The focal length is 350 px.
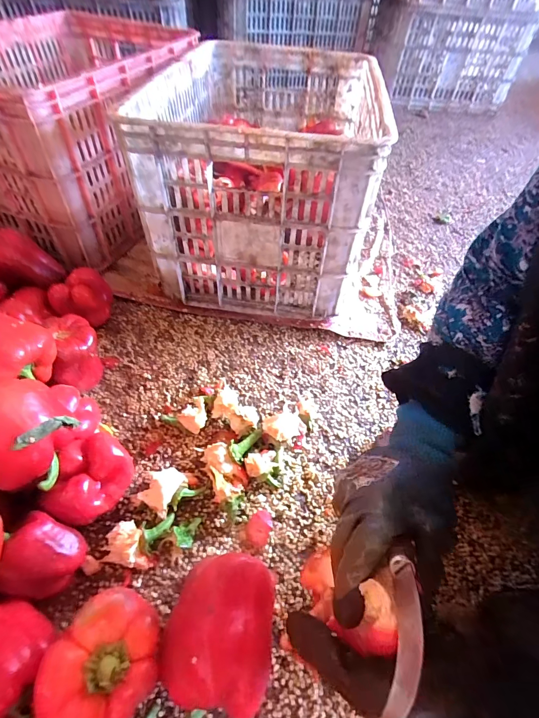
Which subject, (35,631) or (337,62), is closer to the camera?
(35,631)

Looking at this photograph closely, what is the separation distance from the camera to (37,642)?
307 millimetres

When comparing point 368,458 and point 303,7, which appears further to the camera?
point 303,7

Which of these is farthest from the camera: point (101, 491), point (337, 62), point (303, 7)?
point (303, 7)

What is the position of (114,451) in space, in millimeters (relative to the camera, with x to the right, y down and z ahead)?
(-182, 109, 415)

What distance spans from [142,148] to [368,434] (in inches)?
19.13

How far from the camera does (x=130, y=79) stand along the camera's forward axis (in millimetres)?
582

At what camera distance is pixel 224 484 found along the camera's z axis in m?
0.431

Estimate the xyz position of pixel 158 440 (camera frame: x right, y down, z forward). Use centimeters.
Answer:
(-15.4, 11.3, 49.0)

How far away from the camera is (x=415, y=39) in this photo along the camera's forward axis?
1275 mm

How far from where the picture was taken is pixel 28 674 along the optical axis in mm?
292

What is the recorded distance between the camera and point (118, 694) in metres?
0.271

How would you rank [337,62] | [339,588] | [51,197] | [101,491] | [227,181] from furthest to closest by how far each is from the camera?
1. [337,62]
2. [227,181]
3. [51,197]
4. [101,491]
5. [339,588]

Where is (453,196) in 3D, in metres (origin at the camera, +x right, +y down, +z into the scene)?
(0.522, -0.461, 1.002)

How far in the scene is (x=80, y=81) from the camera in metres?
0.504

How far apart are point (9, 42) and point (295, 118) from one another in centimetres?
61.2

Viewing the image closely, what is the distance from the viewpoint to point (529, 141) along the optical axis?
1.319m

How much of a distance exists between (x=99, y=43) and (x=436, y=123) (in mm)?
1146

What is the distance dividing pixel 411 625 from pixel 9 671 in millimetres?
322

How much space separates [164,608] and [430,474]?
0.312m

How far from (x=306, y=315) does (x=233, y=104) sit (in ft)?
2.007

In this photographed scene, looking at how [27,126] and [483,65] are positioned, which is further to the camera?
[483,65]

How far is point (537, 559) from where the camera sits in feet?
1.394
